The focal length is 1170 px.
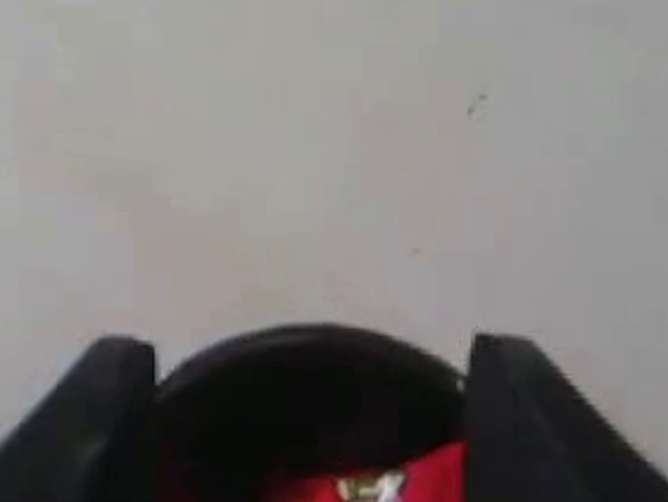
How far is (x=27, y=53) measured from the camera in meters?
0.252

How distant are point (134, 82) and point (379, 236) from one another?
0.207ft

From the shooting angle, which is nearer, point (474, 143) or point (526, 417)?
point (526, 417)

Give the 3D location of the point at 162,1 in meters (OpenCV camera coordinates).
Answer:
(-0.038, -0.056, 0.258)

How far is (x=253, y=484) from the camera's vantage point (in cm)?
17.3

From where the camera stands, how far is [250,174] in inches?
9.70

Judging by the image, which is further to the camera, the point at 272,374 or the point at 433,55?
the point at 433,55

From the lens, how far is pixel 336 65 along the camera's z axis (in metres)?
0.255

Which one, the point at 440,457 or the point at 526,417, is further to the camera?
the point at 440,457

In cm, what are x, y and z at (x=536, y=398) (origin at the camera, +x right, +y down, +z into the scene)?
(1.7, 1.2, 10.3)

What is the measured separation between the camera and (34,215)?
0.241 m

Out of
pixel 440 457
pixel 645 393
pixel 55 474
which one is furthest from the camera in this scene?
pixel 645 393

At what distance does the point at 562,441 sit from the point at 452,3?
0.180 m

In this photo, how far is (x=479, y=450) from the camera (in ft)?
0.368

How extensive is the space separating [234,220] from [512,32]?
0.076m

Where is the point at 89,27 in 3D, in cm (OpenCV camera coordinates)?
(-5.4, -4.9, 25.5)

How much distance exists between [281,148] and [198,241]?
0.027m

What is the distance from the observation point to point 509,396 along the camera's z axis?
0.103 metres

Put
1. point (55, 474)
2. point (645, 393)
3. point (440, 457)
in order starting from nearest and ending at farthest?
point (55, 474) → point (440, 457) → point (645, 393)

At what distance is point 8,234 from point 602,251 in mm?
122

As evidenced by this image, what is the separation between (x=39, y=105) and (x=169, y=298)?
0.052m

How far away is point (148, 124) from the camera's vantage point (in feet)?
0.815

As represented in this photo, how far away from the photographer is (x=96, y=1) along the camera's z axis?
0.257 m
